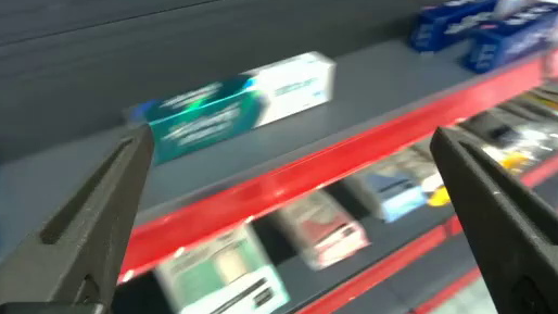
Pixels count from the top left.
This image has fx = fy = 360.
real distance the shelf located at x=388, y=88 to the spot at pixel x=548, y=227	37.4 cm
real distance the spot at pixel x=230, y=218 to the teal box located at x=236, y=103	11.6 cm
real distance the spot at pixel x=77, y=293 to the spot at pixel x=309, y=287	66.8 cm
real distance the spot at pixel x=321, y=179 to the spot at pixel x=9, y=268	31.7 cm
